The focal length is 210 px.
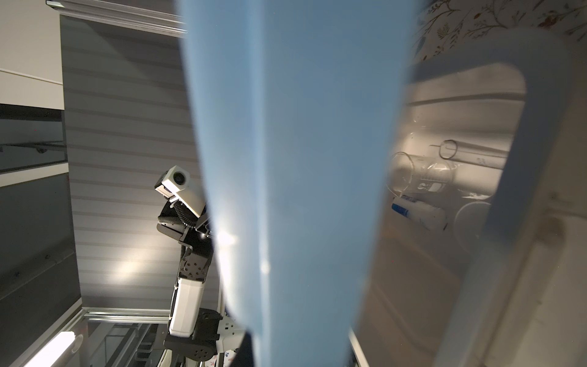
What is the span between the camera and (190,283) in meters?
0.46

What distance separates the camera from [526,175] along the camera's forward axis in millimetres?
83

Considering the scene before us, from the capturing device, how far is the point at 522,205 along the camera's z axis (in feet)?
0.27

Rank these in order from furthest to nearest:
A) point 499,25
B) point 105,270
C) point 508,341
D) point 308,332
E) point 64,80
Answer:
point 105,270 > point 64,80 > point 499,25 > point 508,341 > point 308,332

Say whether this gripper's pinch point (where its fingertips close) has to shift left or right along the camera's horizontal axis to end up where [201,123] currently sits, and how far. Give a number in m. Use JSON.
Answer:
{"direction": "left", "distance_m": 0.031}

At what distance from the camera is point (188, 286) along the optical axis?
1.501 ft

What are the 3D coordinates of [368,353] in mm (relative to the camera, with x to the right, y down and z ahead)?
(74, 141, 177)

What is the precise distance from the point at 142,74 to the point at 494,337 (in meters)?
0.90

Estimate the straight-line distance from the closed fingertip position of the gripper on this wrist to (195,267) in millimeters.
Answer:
420

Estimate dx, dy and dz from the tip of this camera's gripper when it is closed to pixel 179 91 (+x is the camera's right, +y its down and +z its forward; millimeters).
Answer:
(-350, -329, 609)

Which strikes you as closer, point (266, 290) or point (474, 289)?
point (266, 290)

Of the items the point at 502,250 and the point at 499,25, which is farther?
the point at 499,25

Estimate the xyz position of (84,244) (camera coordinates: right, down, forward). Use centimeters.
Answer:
(-73.6, 23.0, 76.5)

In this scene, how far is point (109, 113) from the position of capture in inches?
27.23

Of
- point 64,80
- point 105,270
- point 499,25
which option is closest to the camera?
point 499,25

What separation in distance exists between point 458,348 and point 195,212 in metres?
0.35

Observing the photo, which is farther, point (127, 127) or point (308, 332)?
point (127, 127)

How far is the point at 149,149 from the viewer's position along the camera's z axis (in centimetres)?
72.8

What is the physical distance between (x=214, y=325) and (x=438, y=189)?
1.950 feet

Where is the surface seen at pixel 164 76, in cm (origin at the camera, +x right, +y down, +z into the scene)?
(-39.3, -32.2, 68.9)

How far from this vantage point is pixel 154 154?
0.73 metres

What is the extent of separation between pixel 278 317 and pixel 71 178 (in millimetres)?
974

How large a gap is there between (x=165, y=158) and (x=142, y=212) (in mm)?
213

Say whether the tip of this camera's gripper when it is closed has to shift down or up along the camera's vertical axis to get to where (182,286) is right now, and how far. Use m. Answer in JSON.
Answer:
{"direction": "down", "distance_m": 0.172}

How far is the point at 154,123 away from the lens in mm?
714

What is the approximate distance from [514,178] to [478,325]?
0.212 feet

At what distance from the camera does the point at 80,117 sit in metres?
0.68
